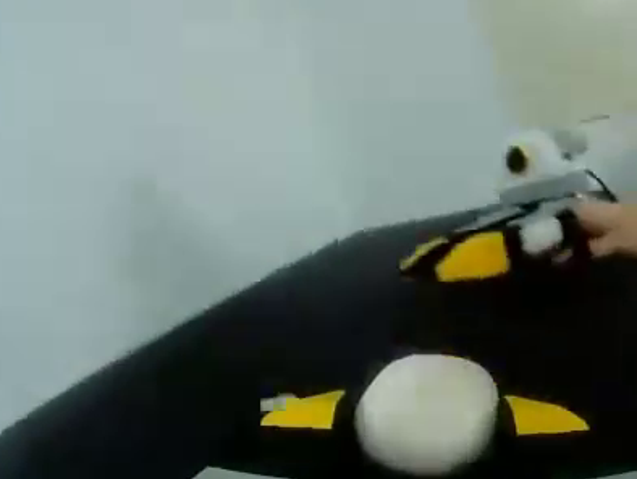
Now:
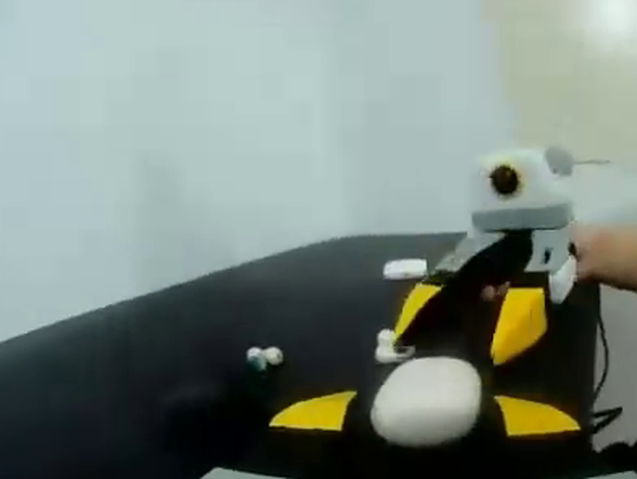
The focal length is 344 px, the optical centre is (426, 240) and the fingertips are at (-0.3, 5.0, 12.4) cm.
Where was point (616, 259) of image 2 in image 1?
out of view
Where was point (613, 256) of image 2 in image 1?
out of view
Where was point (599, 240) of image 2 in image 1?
[620, 216]
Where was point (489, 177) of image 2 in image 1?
[504, 158]
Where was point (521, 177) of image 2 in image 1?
[529, 158]
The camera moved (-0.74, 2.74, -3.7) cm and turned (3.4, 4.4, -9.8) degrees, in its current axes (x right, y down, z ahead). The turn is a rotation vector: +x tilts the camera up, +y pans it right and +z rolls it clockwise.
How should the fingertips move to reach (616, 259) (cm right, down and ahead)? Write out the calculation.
Same point in image 1: out of view, so can't triangulate
Depth by eye ~ 30.5 cm
Right of the camera ~ 19.0 cm
Down from the camera ~ 1.9 cm
From the fingertips = (right, down, depth) - fingertips = (19.0, 1.9, 30.5) - (-0.3, 5.0, 12.4) = (19.3, -3.1, 18.1) cm
If I closed now, would that point be between the fingertips? no
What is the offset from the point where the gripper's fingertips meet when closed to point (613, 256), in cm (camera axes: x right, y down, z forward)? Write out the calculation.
Same point in image 1: out of view, so can't triangulate
Depth by eye ~ 30.6 cm
Right of the camera ~ 18.6 cm
Down from the camera ~ 1.6 cm
From the fingertips = (right, down, depth) - fingertips = (18.6, 1.6, 30.6) - (-0.3, 5.0, 12.4) = (18.9, -3.4, 18.2) cm
If I closed now, would that point be between the fingertips? no
